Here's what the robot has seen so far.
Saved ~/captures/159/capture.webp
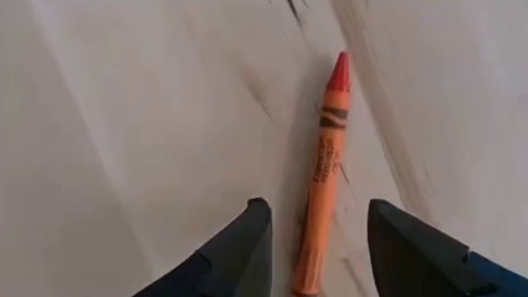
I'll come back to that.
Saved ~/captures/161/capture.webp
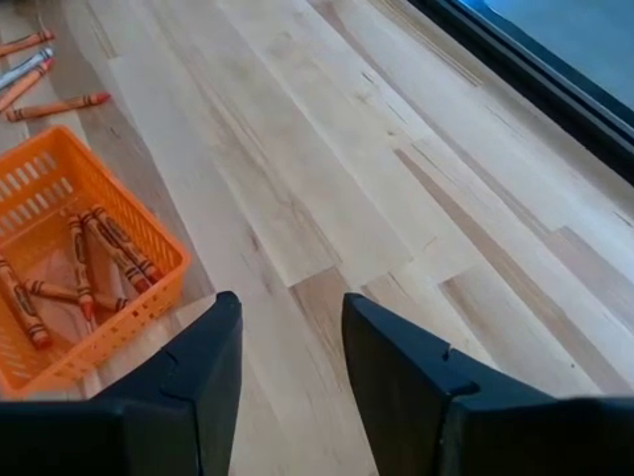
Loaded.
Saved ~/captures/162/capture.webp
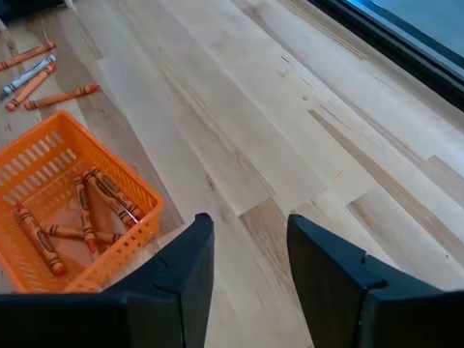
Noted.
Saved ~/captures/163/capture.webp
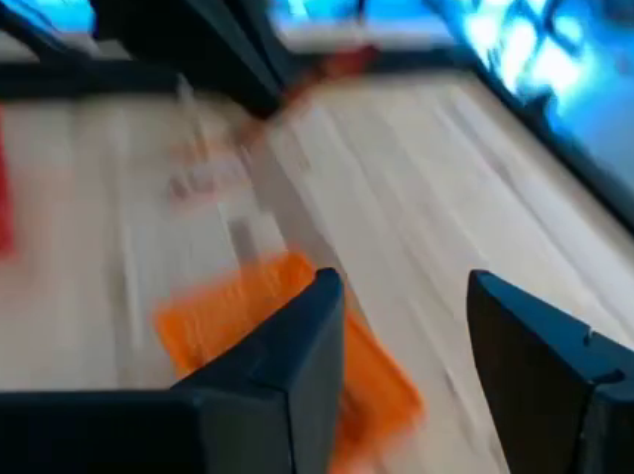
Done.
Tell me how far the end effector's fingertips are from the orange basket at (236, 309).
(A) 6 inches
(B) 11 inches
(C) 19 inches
B
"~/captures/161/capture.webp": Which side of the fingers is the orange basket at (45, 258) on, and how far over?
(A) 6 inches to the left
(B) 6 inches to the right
A
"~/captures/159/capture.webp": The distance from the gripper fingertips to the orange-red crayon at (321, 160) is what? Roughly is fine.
1 inch
